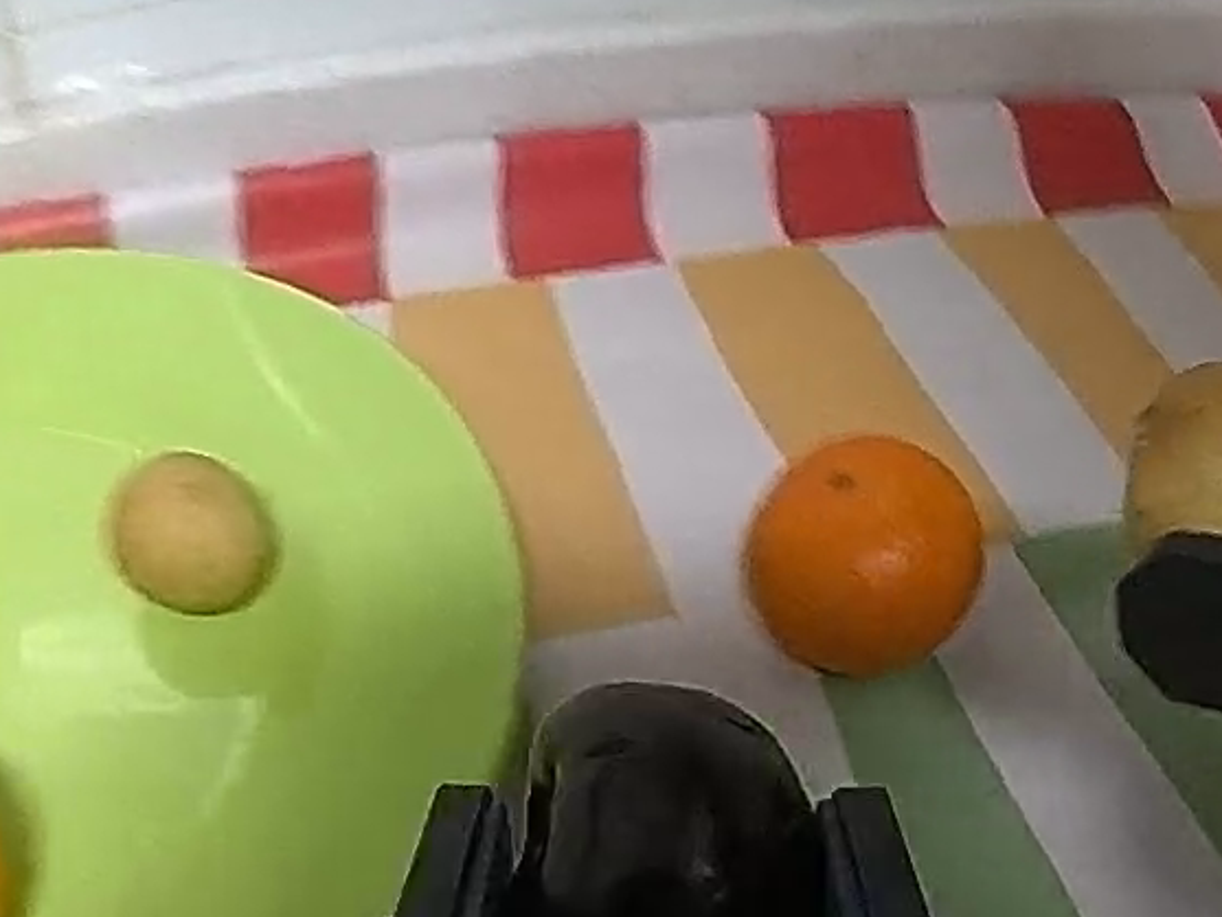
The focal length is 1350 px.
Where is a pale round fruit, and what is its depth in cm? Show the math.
Position in the image: (187, 531)
Endpoints: (158, 603), (226, 466)
Size in pixels = sqrt((226 - 158)^2 + (603 - 466)^2) = 153 px
Real size ≈ 2.6 cm
Depth = focal length * real size / size in pixels = 1350 * 2.6 / 153 = 22.9 cm
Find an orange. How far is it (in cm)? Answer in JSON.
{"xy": [867, 553], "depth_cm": 21.5}
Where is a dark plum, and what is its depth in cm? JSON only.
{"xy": [659, 861], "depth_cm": 11.0}
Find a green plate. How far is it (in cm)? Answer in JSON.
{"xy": [238, 356], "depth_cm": 26.2}
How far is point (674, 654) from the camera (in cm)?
23.3
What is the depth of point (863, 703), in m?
0.228
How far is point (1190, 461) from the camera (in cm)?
13.9
